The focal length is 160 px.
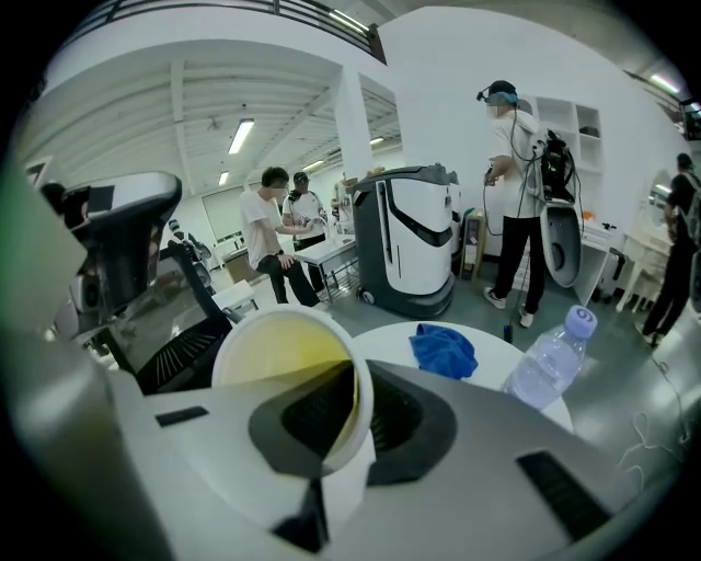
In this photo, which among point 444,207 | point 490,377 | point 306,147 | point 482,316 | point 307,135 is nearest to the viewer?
point 490,377

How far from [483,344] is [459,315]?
103.2cm

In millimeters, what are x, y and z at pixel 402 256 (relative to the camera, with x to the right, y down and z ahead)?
(289, -137, 1037)

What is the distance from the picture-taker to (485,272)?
1.54 meters

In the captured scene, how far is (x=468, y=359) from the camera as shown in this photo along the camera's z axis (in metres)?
0.22

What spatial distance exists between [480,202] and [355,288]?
1.73 m

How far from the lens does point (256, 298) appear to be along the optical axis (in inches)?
95.89

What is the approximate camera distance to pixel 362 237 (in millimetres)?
1206

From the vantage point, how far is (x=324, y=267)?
1.43 meters

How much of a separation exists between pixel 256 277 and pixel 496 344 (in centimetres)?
347.2

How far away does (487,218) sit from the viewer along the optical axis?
145.9 cm

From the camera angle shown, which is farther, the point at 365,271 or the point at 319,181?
the point at 319,181

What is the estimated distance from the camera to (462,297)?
1.29 meters

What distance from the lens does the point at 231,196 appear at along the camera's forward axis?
4.27 meters

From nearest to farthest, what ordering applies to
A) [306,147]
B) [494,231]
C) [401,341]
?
1. [401,341]
2. [494,231]
3. [306,147]

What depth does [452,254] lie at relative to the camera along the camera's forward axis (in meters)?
1.54

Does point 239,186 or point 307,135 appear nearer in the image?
point 307,135

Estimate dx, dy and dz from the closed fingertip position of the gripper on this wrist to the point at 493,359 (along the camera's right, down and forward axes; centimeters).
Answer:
(25.7, 9.8, 12.7)

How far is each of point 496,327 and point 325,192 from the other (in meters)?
5.68

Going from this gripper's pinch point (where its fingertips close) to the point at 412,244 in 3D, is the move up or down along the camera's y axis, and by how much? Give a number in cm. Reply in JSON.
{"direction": "up", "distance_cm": 25.7}

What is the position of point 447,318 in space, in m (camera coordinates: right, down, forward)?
(0.676, 0.303, 1.136)

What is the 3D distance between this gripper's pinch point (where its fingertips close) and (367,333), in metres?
0.28

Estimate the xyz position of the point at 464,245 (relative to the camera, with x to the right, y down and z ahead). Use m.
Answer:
(0.981, -0.295, 1.340)

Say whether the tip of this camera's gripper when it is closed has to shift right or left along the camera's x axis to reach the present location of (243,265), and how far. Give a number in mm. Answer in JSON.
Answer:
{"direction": "left", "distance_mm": 2089}

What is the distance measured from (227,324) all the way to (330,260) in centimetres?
101.3

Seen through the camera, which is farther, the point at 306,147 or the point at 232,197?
the point at 232,197

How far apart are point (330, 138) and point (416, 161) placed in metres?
2.88
